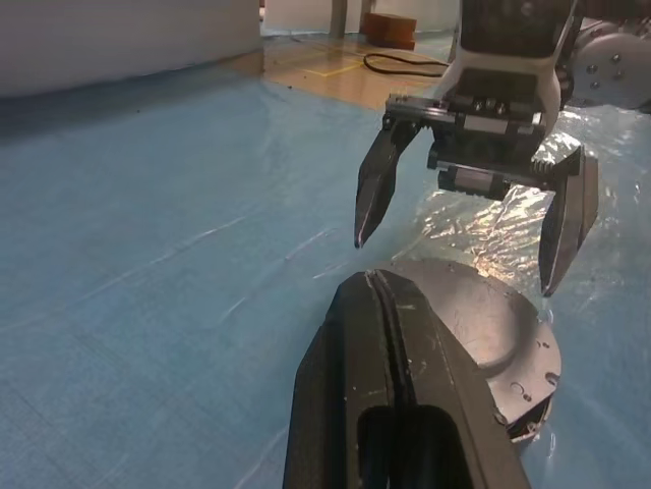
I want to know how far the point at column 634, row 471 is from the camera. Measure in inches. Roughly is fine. about 7 inches
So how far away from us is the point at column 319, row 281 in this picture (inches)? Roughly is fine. about 11 inches
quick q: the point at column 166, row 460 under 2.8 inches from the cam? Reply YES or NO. NO
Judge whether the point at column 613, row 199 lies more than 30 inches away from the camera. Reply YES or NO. NO
